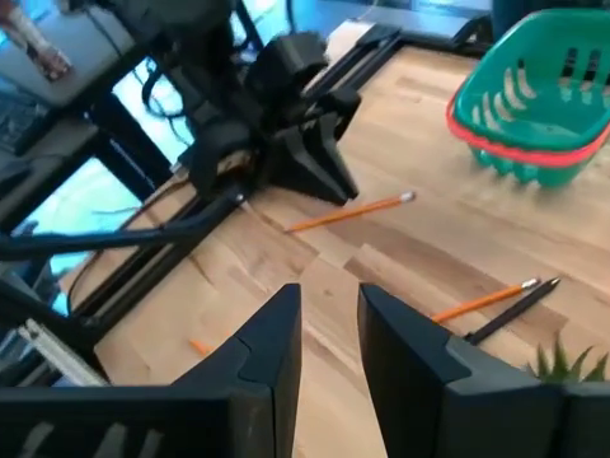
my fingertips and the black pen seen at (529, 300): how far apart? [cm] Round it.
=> The fingertips are 38 cm from the black pen seen at (529, 300).
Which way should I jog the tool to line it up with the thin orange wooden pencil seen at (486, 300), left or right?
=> Going by the photo, right.
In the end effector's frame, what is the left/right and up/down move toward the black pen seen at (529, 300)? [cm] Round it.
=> To line the gripper up with the black pen seen at (529, 300) in its own frame, it should move 22 cm right and 16 cm down.
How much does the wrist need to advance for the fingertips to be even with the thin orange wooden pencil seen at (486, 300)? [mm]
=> Roughly 283 mm ahead of the tips.
